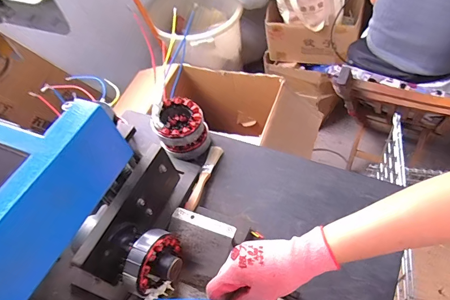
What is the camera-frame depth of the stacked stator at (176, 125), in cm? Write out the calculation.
Edges: (181, 97), (181, 160)
True size parallel to the image plane ~ 11.5 cm
Size in pixels = 160 - 97 = 63 px
Focal length ~ 330 px
Distance from the camera = focal length * true size / size in pixels = 330 * 11.5 / 63 = 60.2 cm
